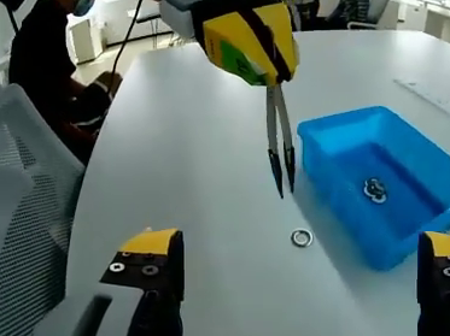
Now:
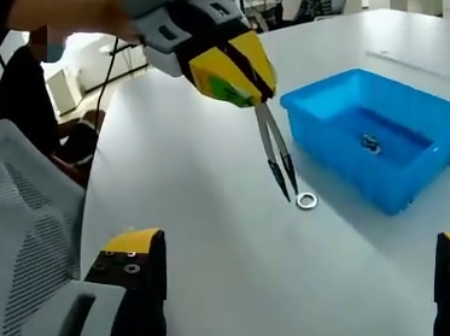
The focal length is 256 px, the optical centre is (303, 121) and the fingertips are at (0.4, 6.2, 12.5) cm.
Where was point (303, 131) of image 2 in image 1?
[313, 163]
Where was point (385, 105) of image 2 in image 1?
[400, 150]
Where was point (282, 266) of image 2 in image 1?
[265, 298]
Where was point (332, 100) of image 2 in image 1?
[348, 136]
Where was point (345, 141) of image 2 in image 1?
[352, 183]
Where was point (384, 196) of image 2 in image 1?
[376, 252]
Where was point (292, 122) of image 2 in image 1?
[304, 150]
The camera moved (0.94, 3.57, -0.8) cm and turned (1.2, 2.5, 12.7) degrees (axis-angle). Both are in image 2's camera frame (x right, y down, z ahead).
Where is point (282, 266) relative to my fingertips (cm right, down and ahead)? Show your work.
Match in image 1: (265, 298)
Lens distortion: too large to triangulate
Depth ≈ 16.0 cm
Right of the camera ≈ -1.4 cm
Down from the camera ≈ 10.4 cm
From the fingertips = (right, down, depth) - fingertips = (-1.4, 10.4, 16.0) - (0.4, 6.2, 12.5) = (-1.8, 4.2, 3.5) cm
Is that point where the fingertips would close? no
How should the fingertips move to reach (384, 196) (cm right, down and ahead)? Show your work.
Match in image 1: (376, 252)
Lens distortion: too large to triangulate
Depth ≈ 18.3 cm
Right of the camera ≈ 6.2 cm
Down from the camera ≈ 5.8 cm
From the fingertips = (right, down, depth) - fingertips = (6.2, 5.8, 18.3) - (0.4, 6.2, 12.5) = (5.8, -0.4, 5.8) cm
Is that point where the fingertips would close? no
